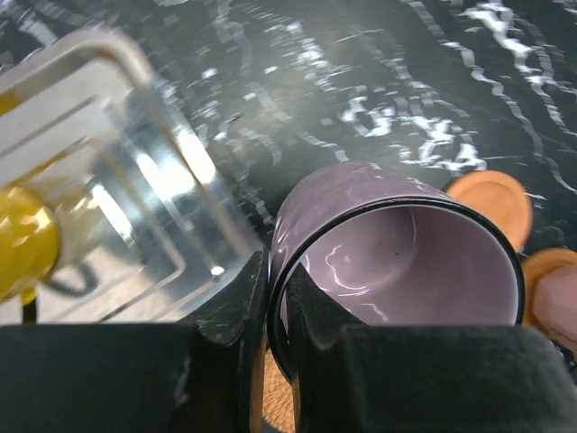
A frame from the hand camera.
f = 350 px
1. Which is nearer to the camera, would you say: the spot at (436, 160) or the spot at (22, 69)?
The spot at (22, 69)
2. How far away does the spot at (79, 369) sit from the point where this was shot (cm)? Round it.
3 centimetres
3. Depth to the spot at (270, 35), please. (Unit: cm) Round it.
28 centimetres
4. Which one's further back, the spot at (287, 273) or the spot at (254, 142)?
The spot at (254, 142)
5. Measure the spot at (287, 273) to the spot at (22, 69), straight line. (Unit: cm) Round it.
27 centimetres
